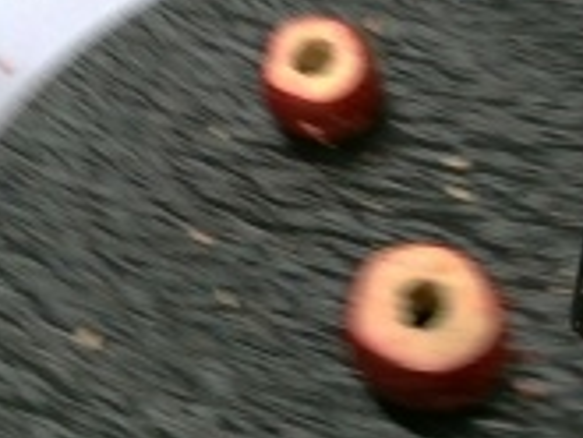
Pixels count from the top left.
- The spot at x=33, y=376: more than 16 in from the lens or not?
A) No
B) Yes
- A) No
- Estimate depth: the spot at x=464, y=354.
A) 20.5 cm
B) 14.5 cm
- B) 14.5 cm
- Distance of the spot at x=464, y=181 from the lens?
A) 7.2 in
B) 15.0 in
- A) 7.2 in
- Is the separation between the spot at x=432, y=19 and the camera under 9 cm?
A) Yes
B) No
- B) No
